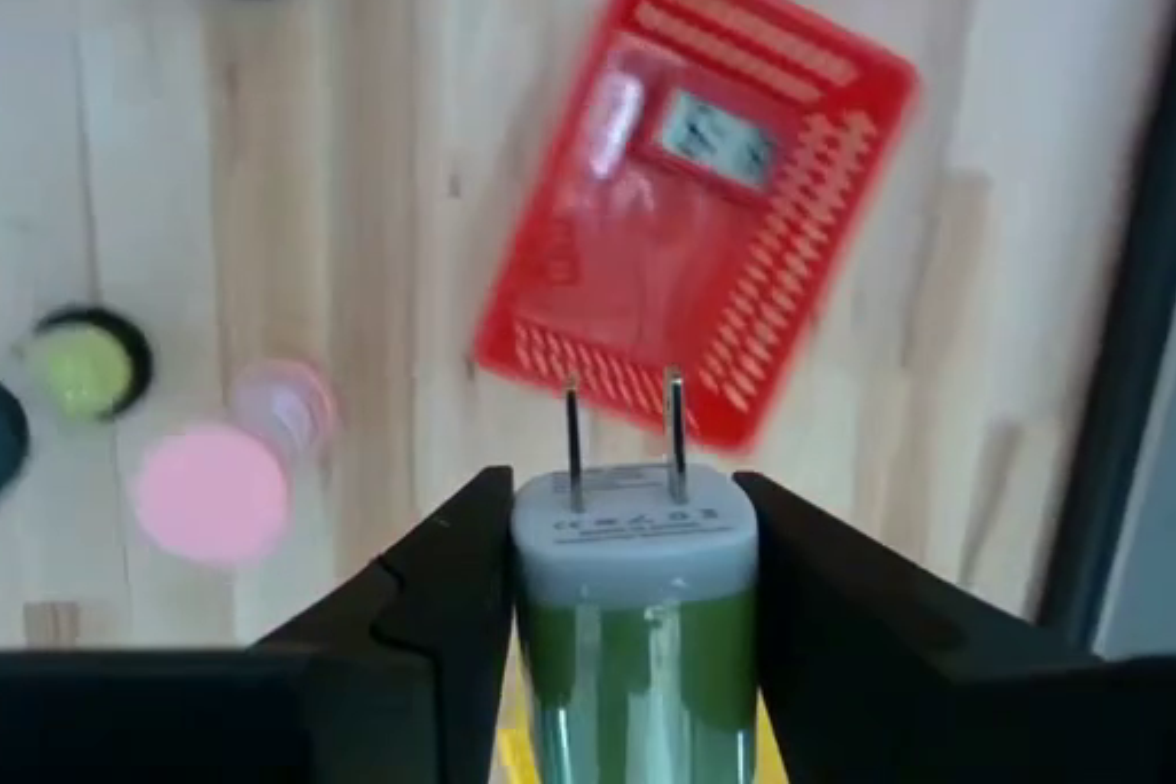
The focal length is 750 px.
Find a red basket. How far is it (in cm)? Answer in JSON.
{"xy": [702, 200], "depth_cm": 31.3}
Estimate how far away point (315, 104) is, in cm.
28.6
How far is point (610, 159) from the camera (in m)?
0.305
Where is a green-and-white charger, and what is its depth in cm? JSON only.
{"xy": [636, 590], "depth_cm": 7.7}
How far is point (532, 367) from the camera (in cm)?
27.0
